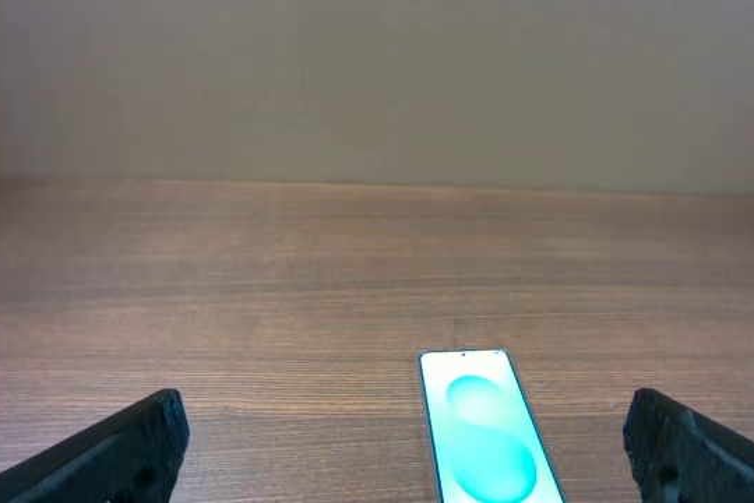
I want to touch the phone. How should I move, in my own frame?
5 centimetres right, 16 centimetres down and 12 centimetres forward.
